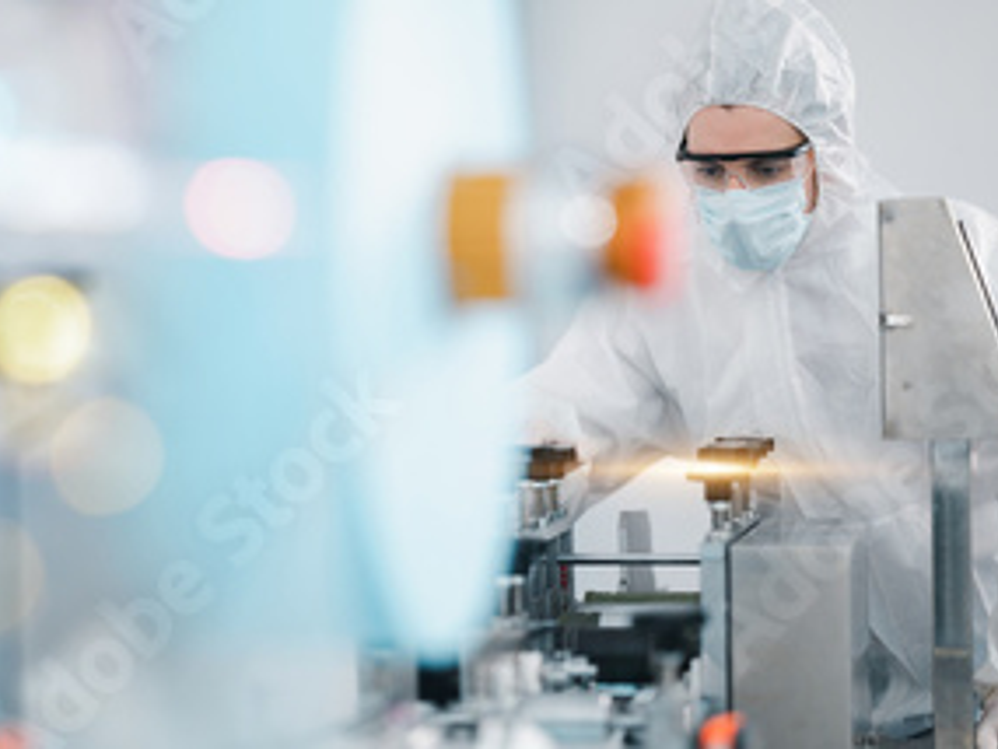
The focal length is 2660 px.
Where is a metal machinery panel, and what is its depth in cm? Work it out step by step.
Position in the image: (940, 330)
Opposite edges: (908, 201), (961, 435)
Apparent size = sqrt((961 - 908)**2 + (435 - 201)**2) = 240 px
Real size ~ 24.7 cm
Distance from the camera = focal length * real size / apparent size = 2660 * 24.7 / 240 = 273.8 cm
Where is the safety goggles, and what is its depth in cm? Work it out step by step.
Position in the image: (744, 169)
Opposite edges: (681, 169), (803, 166)
Apparent size = sqrt((803 - 681)**2 + (169 - 166)**2) = 122 px
Real size ~ 14.7 cm
Distance from the camera = focal length * real size / apparent size = 2660 * 14.7 / 122 = 320.5 cm
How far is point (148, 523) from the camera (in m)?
3.00
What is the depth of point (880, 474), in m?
3.22
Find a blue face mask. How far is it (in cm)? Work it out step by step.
Position in the image: (754, 222)
Opposite edges: (702, 222), (810, 218)
Apparent size = sqrt((810 - 702)**2 + (222 - 218)**2) = 108 px
Real size ~ 13.1 cm
Distance from the camera = focal length * real size / apparent size = 2660 * 13.1 / 108 = 322.6 cm
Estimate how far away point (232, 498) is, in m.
3.06
